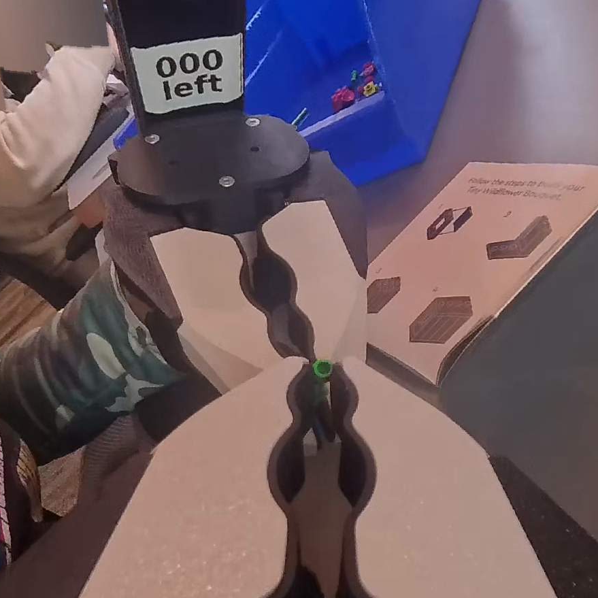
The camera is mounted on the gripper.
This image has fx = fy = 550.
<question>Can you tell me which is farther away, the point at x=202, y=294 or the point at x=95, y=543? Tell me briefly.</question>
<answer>Farther: the point at x=202, y=294</answer>
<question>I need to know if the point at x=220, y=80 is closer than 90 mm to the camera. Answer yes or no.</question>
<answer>no</answer>
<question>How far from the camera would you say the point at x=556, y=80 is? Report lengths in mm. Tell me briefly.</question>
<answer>Maybe 327 mm.</answer>
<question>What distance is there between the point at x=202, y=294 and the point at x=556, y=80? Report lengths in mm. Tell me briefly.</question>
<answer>Straight line: 258 mm.</answer>
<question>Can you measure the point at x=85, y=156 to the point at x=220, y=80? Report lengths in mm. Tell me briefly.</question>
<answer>Somewhere around 839 mm.</answer>
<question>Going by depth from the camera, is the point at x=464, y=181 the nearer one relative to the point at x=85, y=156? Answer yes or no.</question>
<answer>yes</answer>
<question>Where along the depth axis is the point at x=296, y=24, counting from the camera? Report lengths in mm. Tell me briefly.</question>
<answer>Roughly 604 mm.</answer>
